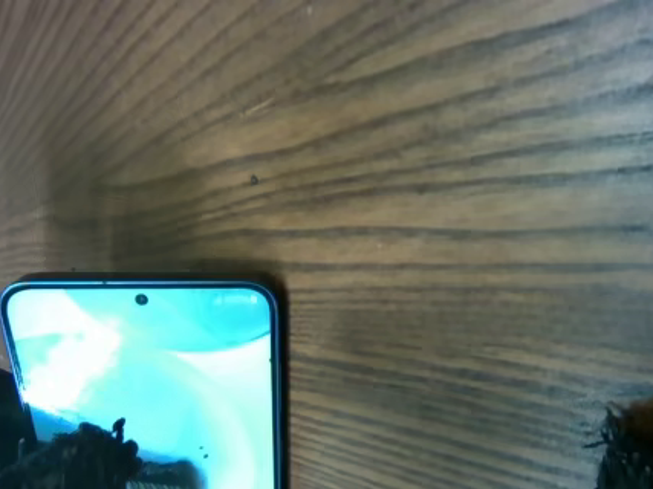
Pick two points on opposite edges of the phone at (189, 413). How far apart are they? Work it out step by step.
Actual size ≈ 7.5 cm
Edge pixels: (28, 413), (283, 413)
Size in pixels = 283 - 28 = 255 px
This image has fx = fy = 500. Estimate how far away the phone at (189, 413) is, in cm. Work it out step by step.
Distance = focal length * actual size / size in pixels = 500 * 7.5 / 255 = 14.7 cm
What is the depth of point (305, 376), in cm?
15.6
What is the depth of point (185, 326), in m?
0.138
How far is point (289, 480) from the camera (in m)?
0.177
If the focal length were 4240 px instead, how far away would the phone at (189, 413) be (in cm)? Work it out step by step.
Distance = focal length * actual size / size in pixels = 4240 * 7.5 / 255 = 124.7 cm
